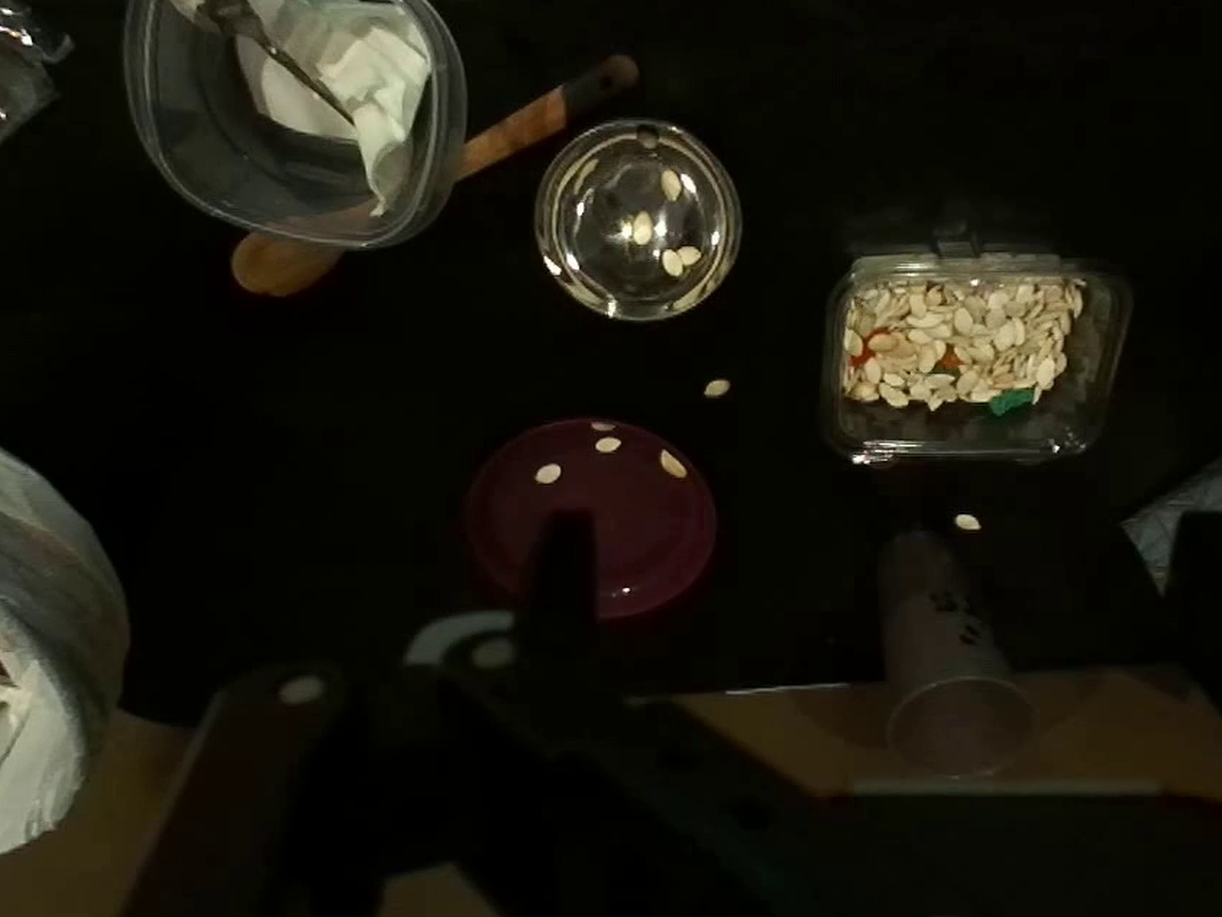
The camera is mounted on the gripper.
The silver bowl is roughly 12 cm across.
